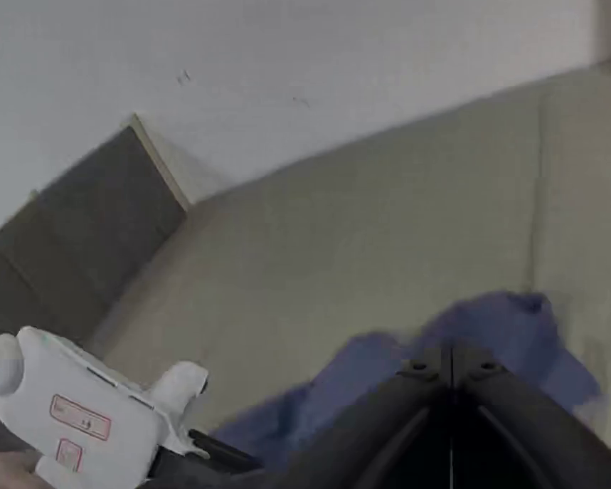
Along the viewing direction, how far away is the spot at (486, 13)? Roughly is fine. Don't use digits.
=> Eighty-one centimetres
Does the spot at (338, 371) or the spot at (274, 96) sit farther from the camera?
=> The spot at (274, 96)
How far away from the viewer does the spot at (242, 121) sit? Roughly is fine. Don't use digits.
=> One hundred twenty-one centimetres
Estimate the distance between the camera and the spot at (594, 359). Roughly is fine. Don't use digits.
=> Thirty centimetres
I'm trying to tell which is farther from the camera, the spot at (423, 29) or the spot at (514, 116).
=> The spot at (423, 29)
